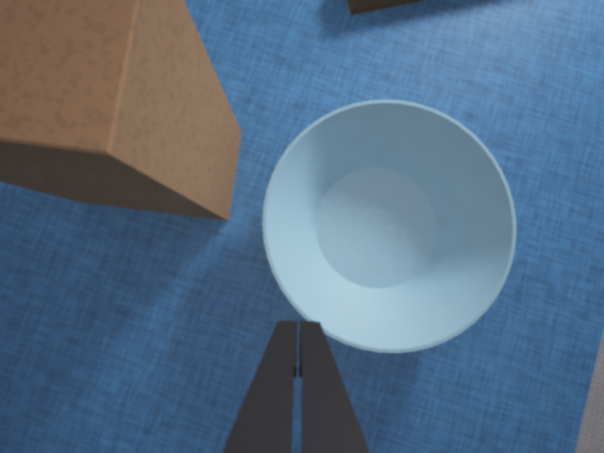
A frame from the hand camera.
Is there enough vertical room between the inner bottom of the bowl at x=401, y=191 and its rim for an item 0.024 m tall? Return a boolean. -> true
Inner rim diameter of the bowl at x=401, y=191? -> about 0.158 m
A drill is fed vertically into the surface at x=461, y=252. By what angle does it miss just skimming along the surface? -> about 45 deg
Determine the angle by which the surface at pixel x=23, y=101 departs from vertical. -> about 90 deg
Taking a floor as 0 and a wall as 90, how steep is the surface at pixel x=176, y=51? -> about 90 deg
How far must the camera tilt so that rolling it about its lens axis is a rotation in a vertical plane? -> about 84 deg
